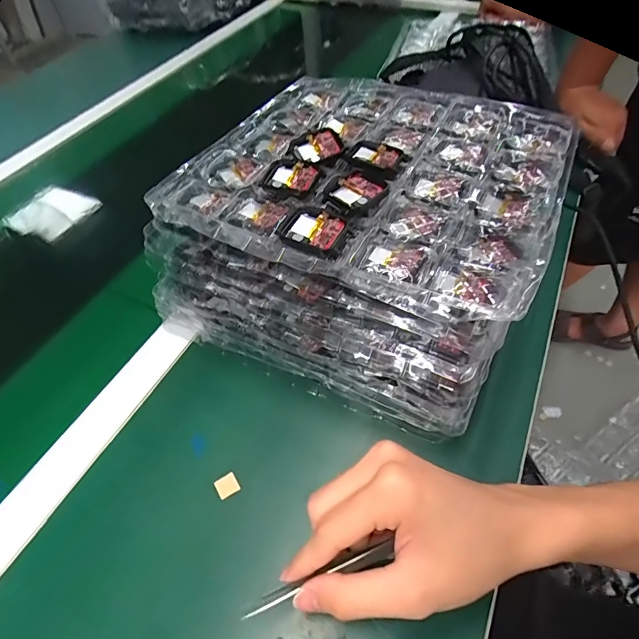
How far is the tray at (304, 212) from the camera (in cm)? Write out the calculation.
Edges: (154, 185), (547, 268)
Actual size ≈ 33.8 cm
Size in the image = √((547 - 154)² + (268 - 185)²) = 402 px
Focal length ≈ 420 px
Distance = focal length × actual size / size in the image = 420 × 33.8 / 402 = 35.3 cm
